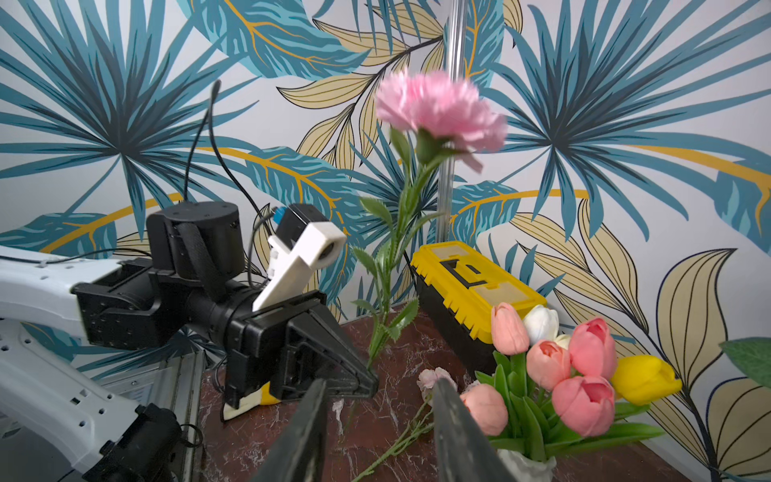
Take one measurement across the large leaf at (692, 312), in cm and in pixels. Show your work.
Actual size: about 21.9 cm
Edges: (686, 391), (697, 253)
Size in the image = sqrt((697 - 686)^2 + (391 - 253)^2) = 138 px
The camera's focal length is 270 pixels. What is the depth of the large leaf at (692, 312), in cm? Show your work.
Depth = focal length * actual size / size in the image = 270 * 21.9 / 138 = 42.8 cm
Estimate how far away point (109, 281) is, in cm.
26.1
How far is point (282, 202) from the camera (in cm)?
66.2
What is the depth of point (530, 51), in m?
0.586
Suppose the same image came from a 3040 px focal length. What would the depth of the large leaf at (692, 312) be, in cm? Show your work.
Depth = focal length * actual size / size in the image = 3040 * 21.9 / 138 = 482.4 cm
